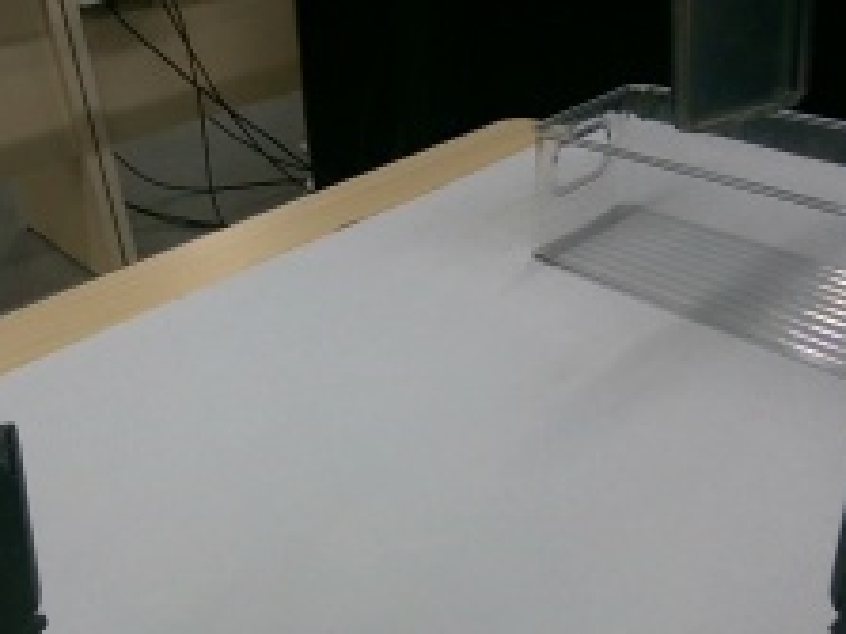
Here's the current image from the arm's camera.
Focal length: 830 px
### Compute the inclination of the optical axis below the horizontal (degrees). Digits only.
30

